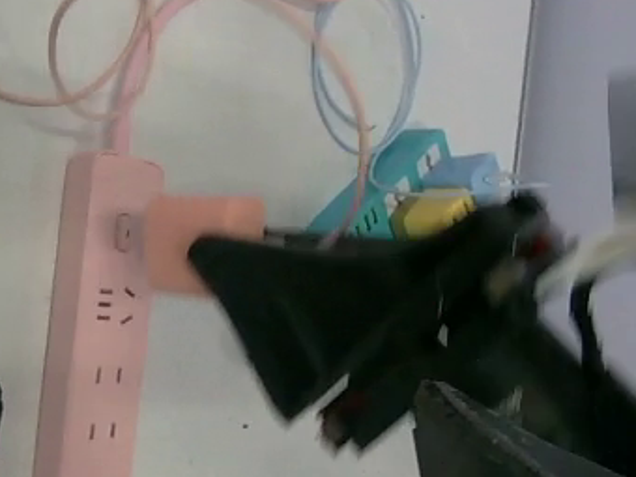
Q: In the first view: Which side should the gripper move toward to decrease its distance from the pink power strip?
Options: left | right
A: left
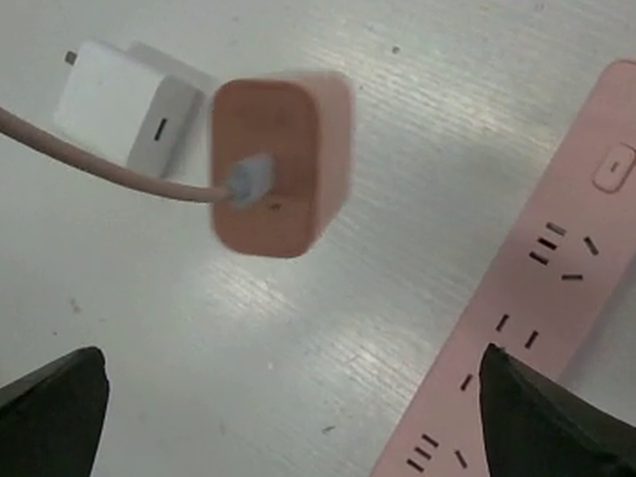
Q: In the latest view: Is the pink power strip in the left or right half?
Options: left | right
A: right
